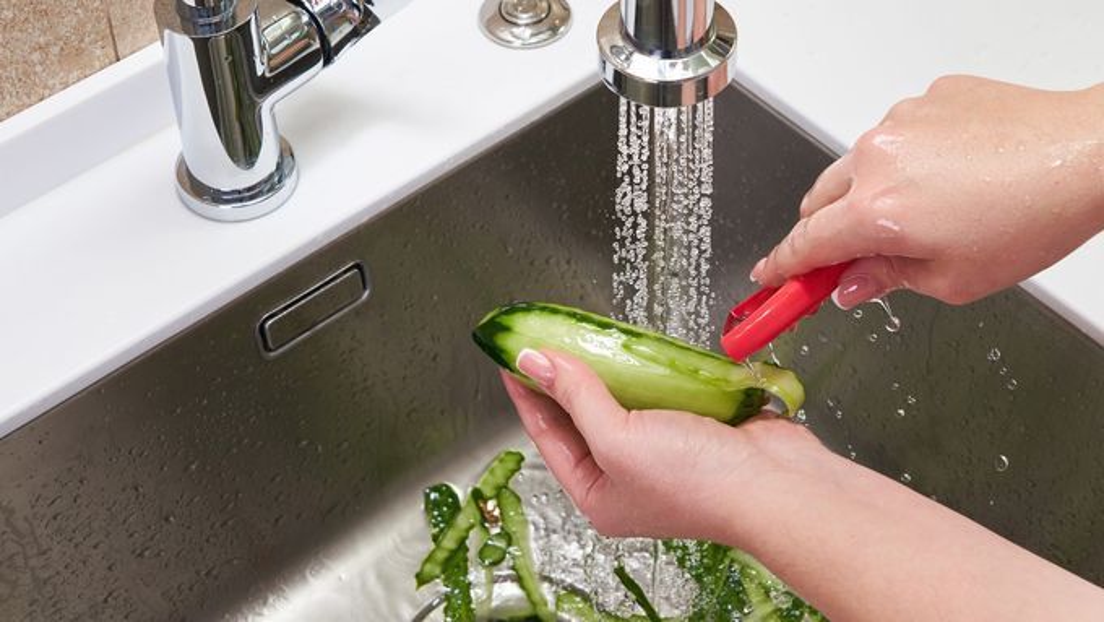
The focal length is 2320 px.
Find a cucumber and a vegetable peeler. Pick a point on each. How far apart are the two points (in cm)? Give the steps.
Cucumber: at (638, 361), depth ≈ 114.8 cm
Vegetable peeler: at (776, 311), depth ≈ 111.2 cm
Difference across the image ≈ 6.9 cm
Depth difference = 114.8 - 111.2 = 3.6 cm
Distance = sqrt(difference across the image^2 + depth difference^2) = sqrt(6.9^2 + 3.6^2) = 7.8 cm
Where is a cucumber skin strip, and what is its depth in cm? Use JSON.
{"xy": [468, 515], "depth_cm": 137.5}
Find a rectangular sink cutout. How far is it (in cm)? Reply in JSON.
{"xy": [314, 309], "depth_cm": 125.7}
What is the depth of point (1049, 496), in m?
1.257
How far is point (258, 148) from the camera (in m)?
1.202
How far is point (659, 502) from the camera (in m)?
1.102
